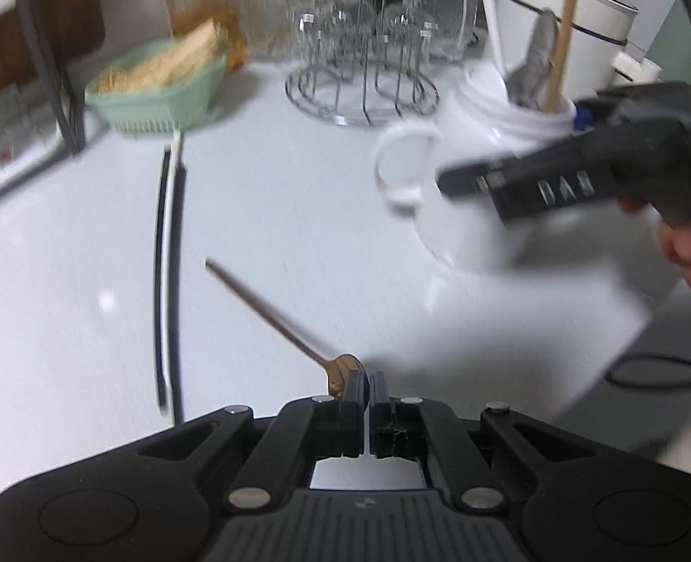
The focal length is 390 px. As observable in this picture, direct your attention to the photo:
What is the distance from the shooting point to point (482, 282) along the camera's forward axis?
0.26 m

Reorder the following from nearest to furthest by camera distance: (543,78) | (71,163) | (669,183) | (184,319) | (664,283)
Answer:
1. (669,183)
2. (543,78)
3. (184,319)
4. (664,283)
5. (71,163)

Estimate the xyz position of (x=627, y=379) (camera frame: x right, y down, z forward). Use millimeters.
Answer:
(196, 68, 220)

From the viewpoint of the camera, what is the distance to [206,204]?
0.30 meters

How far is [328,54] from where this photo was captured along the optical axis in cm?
37.7

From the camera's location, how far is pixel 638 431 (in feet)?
0.65

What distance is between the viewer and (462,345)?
0.23 metres

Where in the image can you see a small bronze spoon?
[341, 372]

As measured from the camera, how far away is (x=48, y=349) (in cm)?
21.7

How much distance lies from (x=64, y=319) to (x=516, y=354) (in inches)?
12.14

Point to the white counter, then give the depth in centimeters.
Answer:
(289, 194), 30.5 centimeters

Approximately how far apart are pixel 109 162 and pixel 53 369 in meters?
0.22

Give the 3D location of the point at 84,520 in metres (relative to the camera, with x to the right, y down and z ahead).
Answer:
(-0.045, 0.040, 0.047)

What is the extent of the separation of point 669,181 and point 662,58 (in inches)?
25.87

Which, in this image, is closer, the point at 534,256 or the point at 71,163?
the point at 534,256

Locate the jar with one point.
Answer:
(473, 229)

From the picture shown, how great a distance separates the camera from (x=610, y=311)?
0.828 feet

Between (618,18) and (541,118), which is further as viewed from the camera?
(618,18)

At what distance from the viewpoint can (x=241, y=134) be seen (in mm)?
353

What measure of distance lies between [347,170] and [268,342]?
0.17 m
